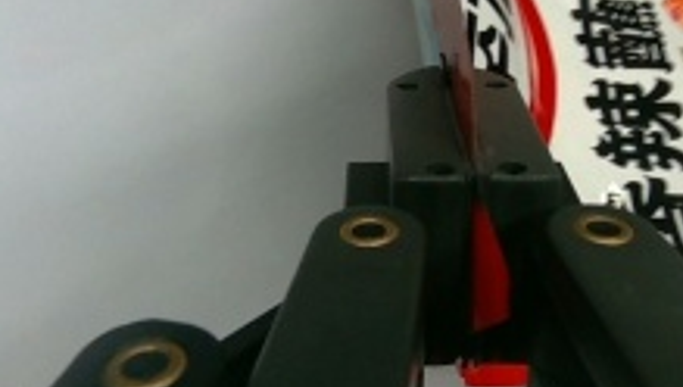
Given the surface at 628,135 and the surface at 600,257, return the one farther from the camera. -> the surface at 628,135
depth of the surface at 7,310
Report lengths in cm. -> 14.7 centimetres
Tell me by how much the surface at 154,157 is farther from the camera than the surface at 416,173. Report lengths in cm. -> 7.7 centimetres
Give an estimate of the distance between the surface at 628,135 and the surface at 469,360. Report lengths in cm. -> 9.4 centimetres
Distance from camera: which is greater, the surface at 304,210 or the surface at 469,360? -> the surface at 304,210
